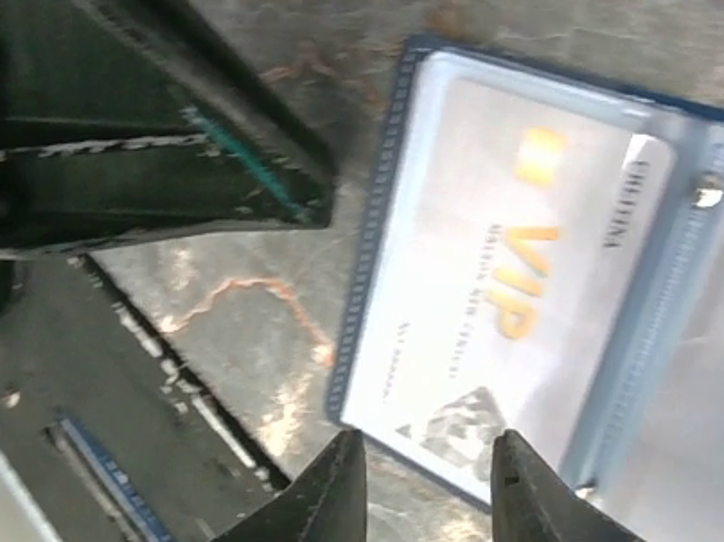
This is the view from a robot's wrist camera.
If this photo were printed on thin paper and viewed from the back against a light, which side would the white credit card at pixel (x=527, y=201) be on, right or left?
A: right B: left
B
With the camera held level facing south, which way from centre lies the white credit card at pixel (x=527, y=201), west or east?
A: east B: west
B
